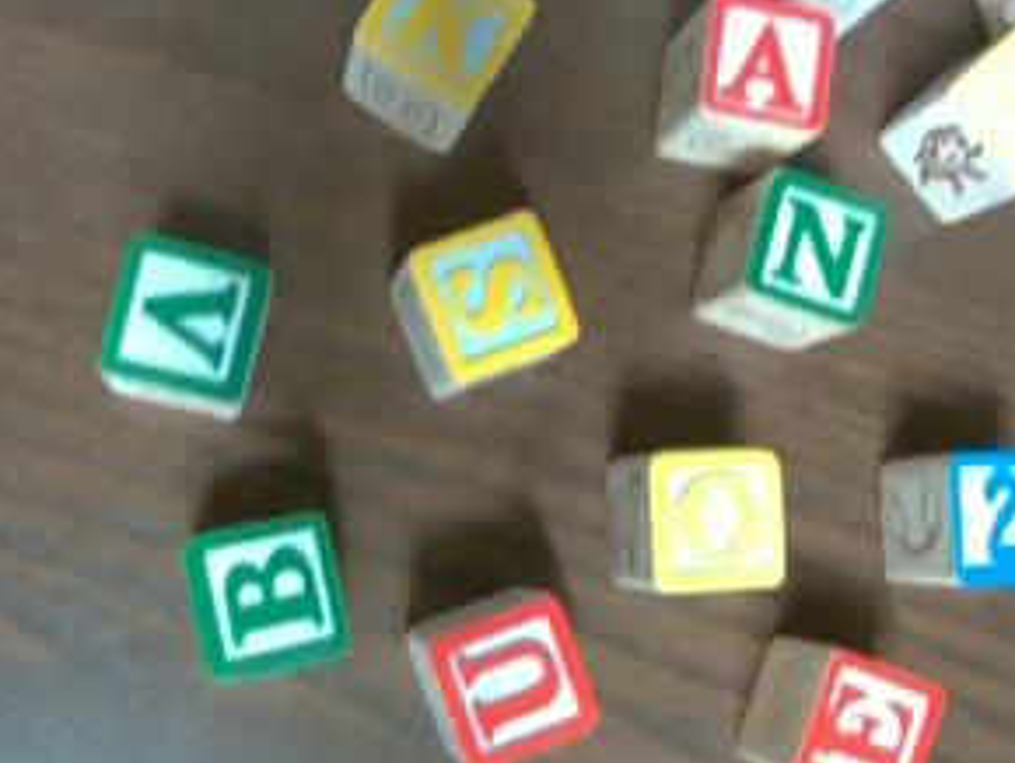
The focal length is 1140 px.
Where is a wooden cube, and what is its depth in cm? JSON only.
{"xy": [446, 12], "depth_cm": 24.2}
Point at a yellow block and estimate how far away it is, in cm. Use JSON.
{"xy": [712, 484], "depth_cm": 24.6}
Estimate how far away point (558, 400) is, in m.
0.273
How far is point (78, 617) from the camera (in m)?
0.255
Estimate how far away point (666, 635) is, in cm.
27.3
